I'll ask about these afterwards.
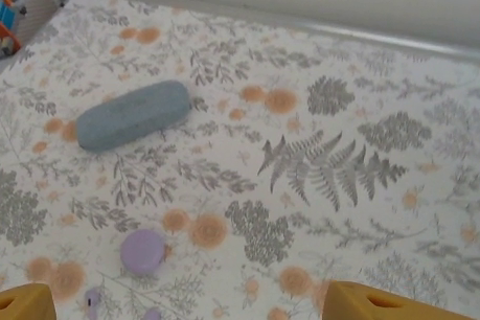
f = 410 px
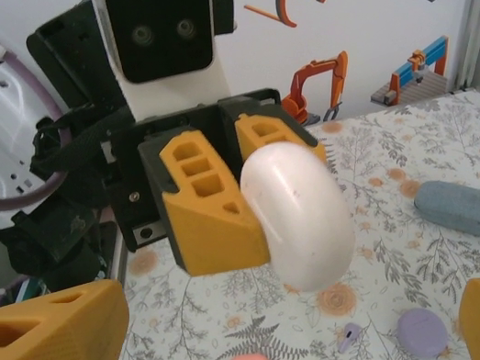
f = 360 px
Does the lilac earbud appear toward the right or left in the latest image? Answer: Right
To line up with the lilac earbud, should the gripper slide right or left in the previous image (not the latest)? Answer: Left
